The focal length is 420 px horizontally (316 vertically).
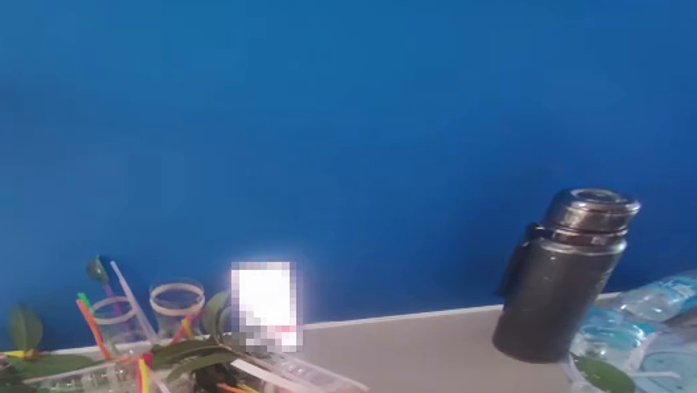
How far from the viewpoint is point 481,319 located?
1.930 feet

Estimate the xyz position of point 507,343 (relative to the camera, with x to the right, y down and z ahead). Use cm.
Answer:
(21.0, 25.4, 54.4)

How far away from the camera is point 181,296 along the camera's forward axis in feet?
1.488

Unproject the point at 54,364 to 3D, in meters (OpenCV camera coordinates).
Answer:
(-0.408, 0.298, 0.467)

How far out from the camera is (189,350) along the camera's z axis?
43.3cm

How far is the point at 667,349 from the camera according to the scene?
56.5 centimetres

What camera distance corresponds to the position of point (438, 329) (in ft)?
1.884

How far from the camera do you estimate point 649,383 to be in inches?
19.31

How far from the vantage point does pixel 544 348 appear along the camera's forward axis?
518 mm

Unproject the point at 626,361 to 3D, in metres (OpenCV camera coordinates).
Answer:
(0.301, 0.239, 0.467)

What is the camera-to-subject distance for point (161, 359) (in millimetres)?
421

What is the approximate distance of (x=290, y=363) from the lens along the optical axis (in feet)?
1.374
